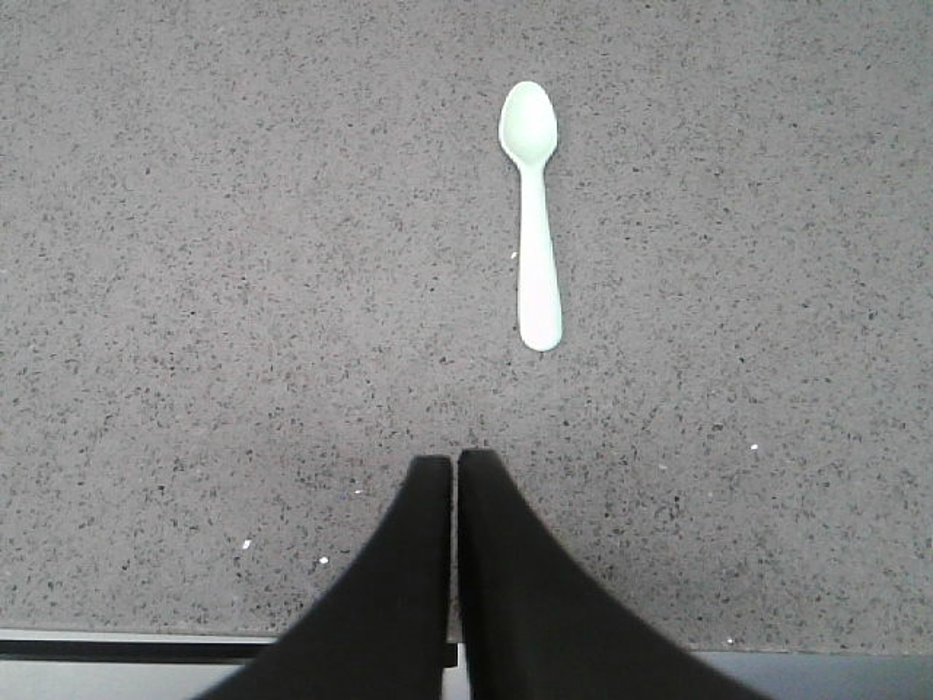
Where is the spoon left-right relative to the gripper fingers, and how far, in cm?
4.7 centimeters to the right
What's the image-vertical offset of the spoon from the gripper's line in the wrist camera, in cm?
2.5 centimeters up
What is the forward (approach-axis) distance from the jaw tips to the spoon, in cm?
31.0 centimeters
